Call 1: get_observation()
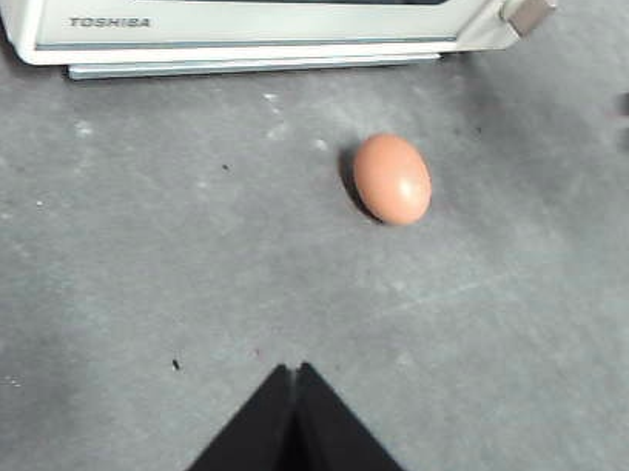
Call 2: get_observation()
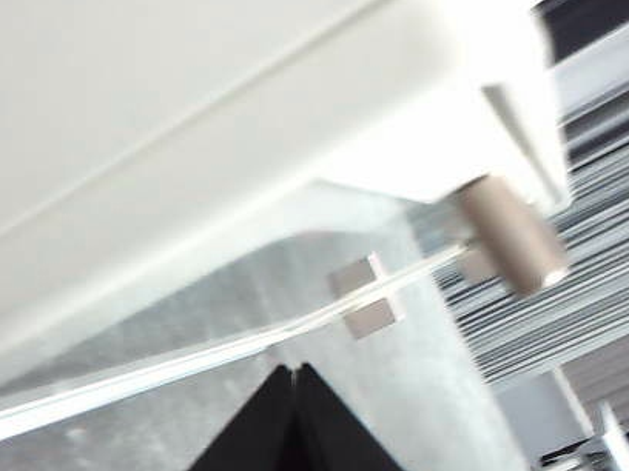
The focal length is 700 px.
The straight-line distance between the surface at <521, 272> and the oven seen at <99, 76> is 9.8 cm.
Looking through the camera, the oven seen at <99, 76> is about 9.0 cm away.
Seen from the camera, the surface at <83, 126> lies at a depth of 9.0 cm.
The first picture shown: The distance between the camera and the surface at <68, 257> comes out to 33.2 cm.
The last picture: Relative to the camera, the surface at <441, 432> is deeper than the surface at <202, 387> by 33.8 cm.
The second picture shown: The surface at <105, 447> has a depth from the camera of 29.2 cm.
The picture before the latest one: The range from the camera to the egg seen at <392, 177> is 41.7 cm.
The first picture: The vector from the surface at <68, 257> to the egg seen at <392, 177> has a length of 19.0 cm.
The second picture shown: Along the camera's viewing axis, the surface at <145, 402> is 32.8 cm out.
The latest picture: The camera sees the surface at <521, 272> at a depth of 15.1 cm.
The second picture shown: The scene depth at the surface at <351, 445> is 9.0 cm.
